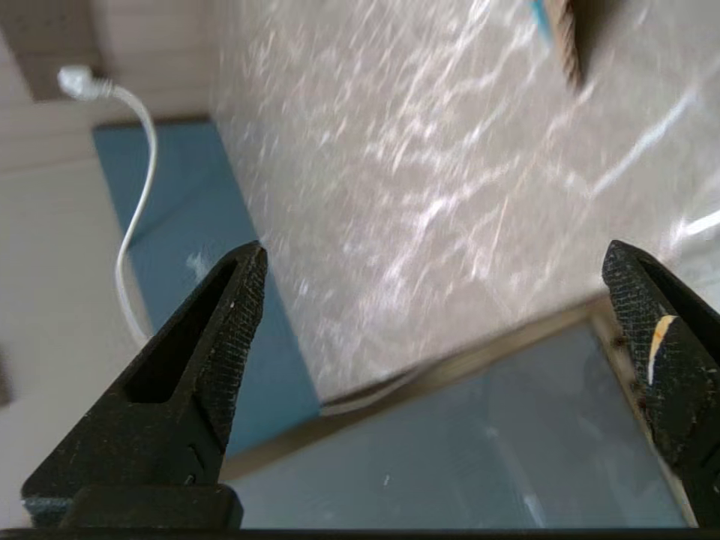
The distance between the lens and the scrap at x=562, y=34 is 17.0 cm.
The Euclidean distance from the scrap at x=562, y=34 to the point at x=235, y=64 measures 53.6 cm.
The point at x=125, y=166 has a depth from the camera of 73.3 cm.
The distance of the point at x=629, y=493 from the point at x=401, y=88 is about 113.7 cm.
From the lens, the point at x=401, y=88 is about 30.6 cm away.
Between the point at x=312, y=492 and the point at x=235, y=64, the one that comes first in depth is the point at x=235, y=64.
When the point at x=629, y=493 and the point at x=333, y=121 are compared by distance to the camera, the closer is the point at x=333, y=121.
The camera sees the point at x=662, y=178 at a depth of 16.9 cm.
